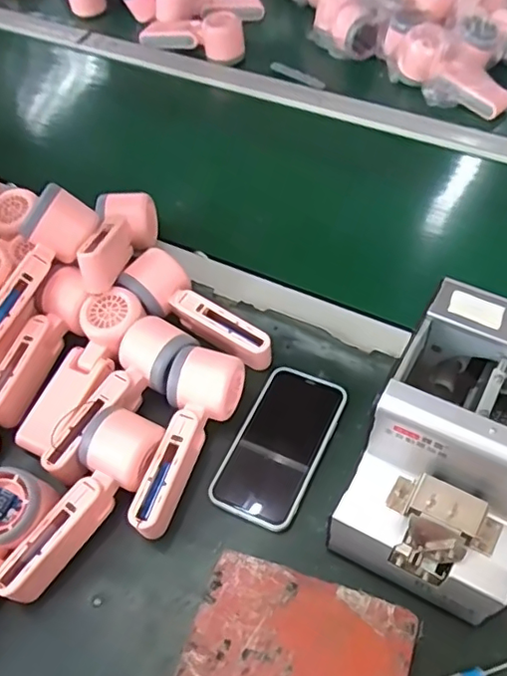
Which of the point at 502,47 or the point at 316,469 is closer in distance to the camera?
the point at 316,469

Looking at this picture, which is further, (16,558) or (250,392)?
(250,392)

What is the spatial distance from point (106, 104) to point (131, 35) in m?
0.53

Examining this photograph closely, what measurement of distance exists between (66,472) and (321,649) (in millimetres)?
244

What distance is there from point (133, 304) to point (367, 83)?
577 mm

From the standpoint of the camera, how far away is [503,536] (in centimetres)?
36.3

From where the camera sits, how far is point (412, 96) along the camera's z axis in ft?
2.81

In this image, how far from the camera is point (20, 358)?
53.0 cm

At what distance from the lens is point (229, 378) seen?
49.4cm

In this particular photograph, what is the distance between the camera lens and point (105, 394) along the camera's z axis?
49.5 centimetres

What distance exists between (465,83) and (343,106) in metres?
0.16

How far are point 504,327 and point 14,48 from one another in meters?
1.11

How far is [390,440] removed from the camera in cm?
40.7

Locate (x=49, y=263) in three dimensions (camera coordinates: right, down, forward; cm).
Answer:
(-19.0, -6.7, 55.2)

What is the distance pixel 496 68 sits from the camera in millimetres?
862

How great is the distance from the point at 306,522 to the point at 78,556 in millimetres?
186

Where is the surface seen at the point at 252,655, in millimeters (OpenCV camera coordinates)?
(-1, 213, 366)

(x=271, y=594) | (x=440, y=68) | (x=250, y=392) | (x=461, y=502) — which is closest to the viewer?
(x=461, y=502)

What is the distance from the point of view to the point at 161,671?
1.319 feet

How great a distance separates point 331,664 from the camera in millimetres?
359

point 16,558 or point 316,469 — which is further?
point 316,469

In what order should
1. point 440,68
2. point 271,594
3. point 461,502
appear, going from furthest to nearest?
point 440,68 > point 271,594 > point 461,502

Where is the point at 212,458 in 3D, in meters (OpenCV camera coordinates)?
(-0.035, 0.105, 0.490)
